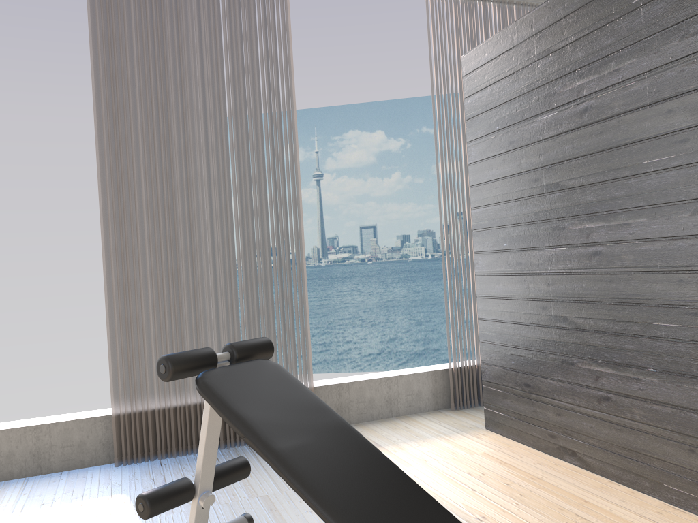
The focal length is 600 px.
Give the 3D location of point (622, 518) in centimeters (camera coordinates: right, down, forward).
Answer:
(100, 94, 220)

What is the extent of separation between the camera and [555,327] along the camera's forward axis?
2850 mm

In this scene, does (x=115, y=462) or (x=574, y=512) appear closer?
(x=574, y=512)

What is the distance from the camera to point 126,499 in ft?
8.88

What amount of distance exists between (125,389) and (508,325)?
206 centimetres

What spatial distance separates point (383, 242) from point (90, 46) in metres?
29.8

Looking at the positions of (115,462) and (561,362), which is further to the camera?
(115,462)

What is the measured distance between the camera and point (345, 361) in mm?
33199

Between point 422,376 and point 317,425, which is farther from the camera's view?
point 422,376

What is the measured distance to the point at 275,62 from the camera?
3.55m

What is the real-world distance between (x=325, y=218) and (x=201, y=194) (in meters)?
30.1

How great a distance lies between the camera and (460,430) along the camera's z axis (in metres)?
3.47

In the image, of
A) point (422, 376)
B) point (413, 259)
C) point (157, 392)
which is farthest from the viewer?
point (413, 259)

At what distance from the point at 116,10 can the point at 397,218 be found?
97.5 ft

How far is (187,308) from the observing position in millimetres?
3330

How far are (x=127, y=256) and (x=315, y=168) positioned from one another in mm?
30639

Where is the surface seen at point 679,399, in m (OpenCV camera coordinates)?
(1.22, 0.51, 2.23)

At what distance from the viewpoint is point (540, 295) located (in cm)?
293

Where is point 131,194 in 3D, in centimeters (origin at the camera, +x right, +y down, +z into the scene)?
(-117, -36, 325)

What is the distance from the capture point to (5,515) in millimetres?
2602

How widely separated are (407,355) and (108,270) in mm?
30222

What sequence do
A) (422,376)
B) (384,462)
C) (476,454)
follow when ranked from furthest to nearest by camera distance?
(422,376) → (476,454) → (384,462)

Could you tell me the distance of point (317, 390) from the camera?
3666mm
